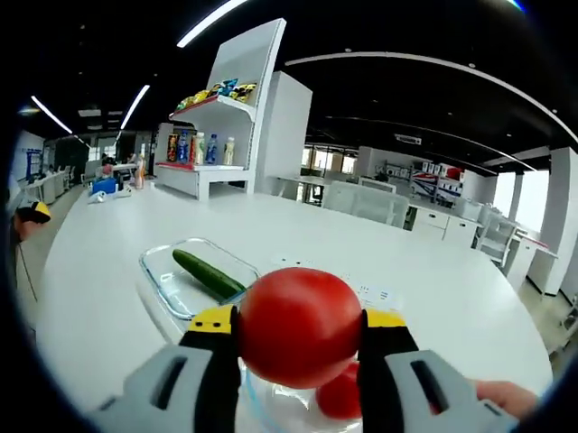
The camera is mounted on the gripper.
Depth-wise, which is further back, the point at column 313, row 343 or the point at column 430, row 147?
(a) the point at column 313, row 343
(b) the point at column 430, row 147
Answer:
b
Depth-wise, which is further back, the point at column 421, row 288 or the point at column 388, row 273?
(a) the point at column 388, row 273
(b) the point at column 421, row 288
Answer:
a
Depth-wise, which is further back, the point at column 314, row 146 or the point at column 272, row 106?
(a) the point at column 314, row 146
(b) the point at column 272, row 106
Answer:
a
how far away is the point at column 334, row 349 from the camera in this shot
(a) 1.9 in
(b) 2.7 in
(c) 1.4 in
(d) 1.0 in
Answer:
b
